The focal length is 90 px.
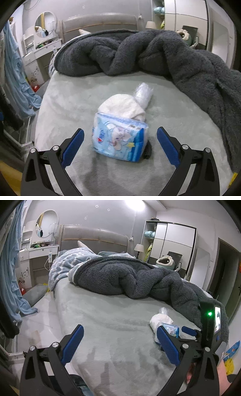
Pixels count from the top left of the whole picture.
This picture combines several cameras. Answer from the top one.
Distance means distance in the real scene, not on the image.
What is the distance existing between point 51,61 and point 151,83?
0.756m

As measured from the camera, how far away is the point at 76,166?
0.101 metres

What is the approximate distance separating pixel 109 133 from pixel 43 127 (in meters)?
0.176

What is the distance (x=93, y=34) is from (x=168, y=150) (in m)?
0.456

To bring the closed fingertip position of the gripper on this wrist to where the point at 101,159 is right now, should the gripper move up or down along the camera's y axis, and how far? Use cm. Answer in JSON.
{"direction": "down", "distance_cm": 4.7}

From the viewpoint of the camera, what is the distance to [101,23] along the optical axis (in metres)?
1.159

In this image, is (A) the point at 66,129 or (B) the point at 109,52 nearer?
(A) the point at 66,129

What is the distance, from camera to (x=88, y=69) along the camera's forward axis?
0.987ft

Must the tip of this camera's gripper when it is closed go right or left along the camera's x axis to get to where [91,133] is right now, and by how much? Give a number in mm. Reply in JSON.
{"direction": "left", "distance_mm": 50}

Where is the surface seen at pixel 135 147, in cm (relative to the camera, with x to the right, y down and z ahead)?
(1.8, 5.5, 10.1)

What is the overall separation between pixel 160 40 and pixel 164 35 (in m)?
0.026

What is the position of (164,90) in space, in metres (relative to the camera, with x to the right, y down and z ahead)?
(0.121, -0.030, 0.229)

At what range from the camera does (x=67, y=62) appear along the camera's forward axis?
28.0 cm

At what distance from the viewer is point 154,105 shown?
0.620ft

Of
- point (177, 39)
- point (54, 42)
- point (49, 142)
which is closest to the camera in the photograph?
point (49, 142)

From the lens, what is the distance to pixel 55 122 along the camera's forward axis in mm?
164

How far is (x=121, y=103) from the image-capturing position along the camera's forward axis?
13.7 centimetres

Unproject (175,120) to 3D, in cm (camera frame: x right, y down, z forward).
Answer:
(10.9, 3.6, 15.6)

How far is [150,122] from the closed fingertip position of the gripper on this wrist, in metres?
0.061

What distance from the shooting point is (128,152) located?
0.334ft

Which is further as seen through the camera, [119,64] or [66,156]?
[119,64]

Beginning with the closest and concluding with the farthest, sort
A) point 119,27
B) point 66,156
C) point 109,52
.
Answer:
1. point 66,156
2. point 109,52
3. point 119,27

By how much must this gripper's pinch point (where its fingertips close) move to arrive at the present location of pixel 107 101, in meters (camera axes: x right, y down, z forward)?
(-0.022, -0.036, 0.022)

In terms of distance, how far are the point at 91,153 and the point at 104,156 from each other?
0.020 meters

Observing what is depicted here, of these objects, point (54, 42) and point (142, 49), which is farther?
point (54, 42)

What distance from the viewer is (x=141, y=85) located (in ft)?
0.631

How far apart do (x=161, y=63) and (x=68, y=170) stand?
334mm
